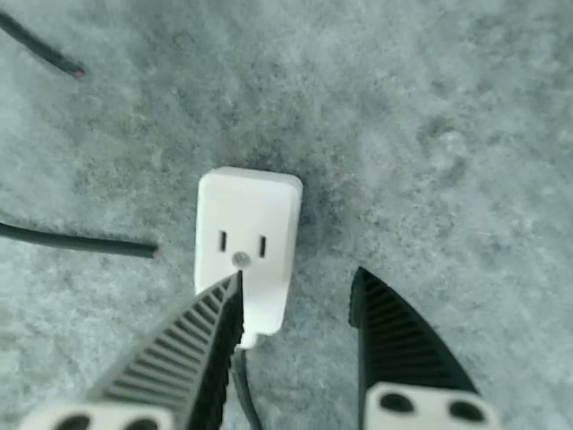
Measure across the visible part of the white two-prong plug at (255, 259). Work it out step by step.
Physical span ≈ 2.9 cm
Endpoints: (195, 252), (292, 264)
Apparent span = √((292 − 195)² + (264 − 252)²) = 98 px
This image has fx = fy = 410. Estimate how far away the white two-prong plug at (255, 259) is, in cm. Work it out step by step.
Depth = focal length × physical span / apparent span = 410 × 2.9 / 98 = 12.1 cm
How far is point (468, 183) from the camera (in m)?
0.12
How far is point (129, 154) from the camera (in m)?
0.12
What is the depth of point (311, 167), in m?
0.12
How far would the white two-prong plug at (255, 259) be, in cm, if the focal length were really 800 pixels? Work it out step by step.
Depth = focal length × physical span / apparent span = 800 × 2.9 / 98 = 23.7 cm
